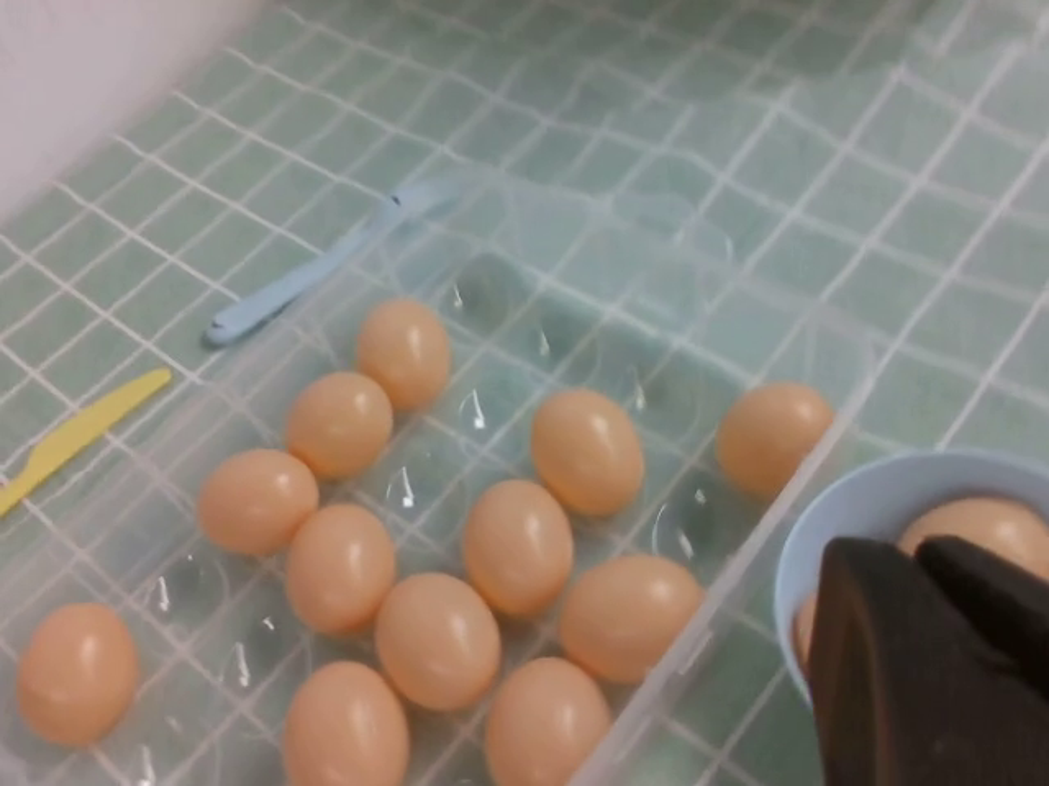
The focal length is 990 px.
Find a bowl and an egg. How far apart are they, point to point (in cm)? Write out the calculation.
Bowl: pixel (872, 503), depth ≈ 36.6 cm
Egg: pixel (77, 664), depth ≈ 37.2 cm
Gap in the image plane ≈ 29.8 cm
Depth gap = 37.2 - 36.6 = 0.6 cm
Straight-line distance = √(gap in the image plane² + depth gap²) = √(29.8² + 0.6²) = 29.8 cm
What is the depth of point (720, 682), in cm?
37.0
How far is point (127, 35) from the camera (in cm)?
64.0
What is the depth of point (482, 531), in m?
0.380
